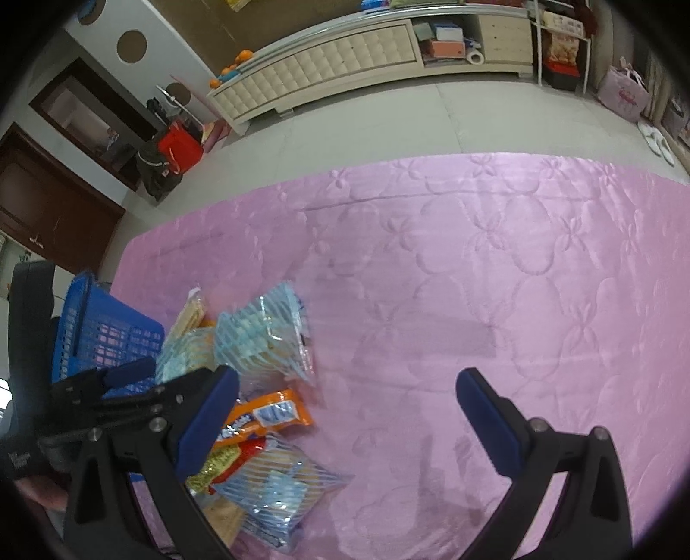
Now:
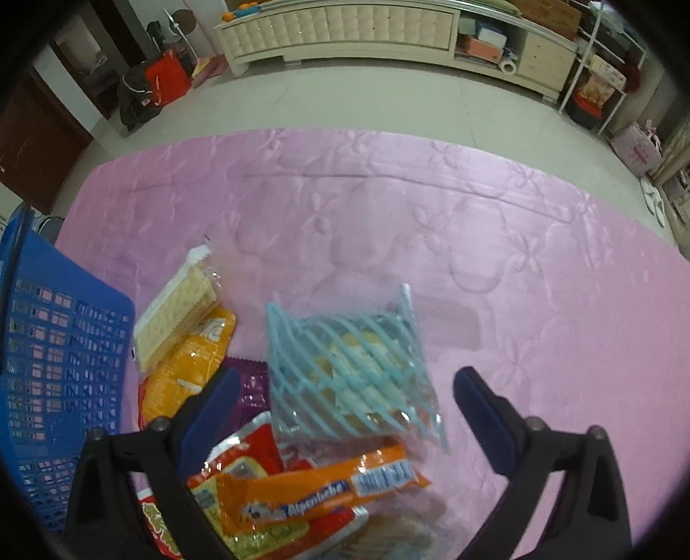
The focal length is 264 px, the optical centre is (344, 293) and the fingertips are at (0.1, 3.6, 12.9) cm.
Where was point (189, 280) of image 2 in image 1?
[190, 305]
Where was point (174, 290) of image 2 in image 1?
[182, 314]
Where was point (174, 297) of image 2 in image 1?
[182, 316]
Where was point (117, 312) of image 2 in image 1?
[153, 332]
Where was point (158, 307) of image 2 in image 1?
[174, 326]
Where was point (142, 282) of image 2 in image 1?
[167, 312]
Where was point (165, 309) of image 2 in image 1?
[178, 324]
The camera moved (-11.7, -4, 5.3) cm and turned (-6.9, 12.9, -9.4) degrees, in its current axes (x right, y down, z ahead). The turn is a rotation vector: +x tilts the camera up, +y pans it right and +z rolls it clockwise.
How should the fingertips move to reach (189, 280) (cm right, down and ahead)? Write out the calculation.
In image 1: (190, 305)
Lens distortion: too large to triangulate
Depth: about 16.0 cm
Right of the camera: about -10.7 cm
Down from the camera: about -0.9 cm
From the fingertips = (right, down, depth) - fingertips = (-10.7, -0.9, 16.0) - (0.1, 3.6, 12.9) = (-10.8, -4.5, 3.1) cm
Between the fingers? no
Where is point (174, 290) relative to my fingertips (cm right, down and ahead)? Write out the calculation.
In image 1: (182, 314)
Lens distortion: too large to triangulate
Depth: about 15.9 cm
Right of the camera: about -12.0 cm
Down from the camera: about -0.2 cm
From the fingertips = (right, down, depth) - fingertips = (-12.0, -0.2, 15.9) - (0.1, 3.6, 12.9) = (-12.1, -3.8, 3.0) cm
Between the fingers? no
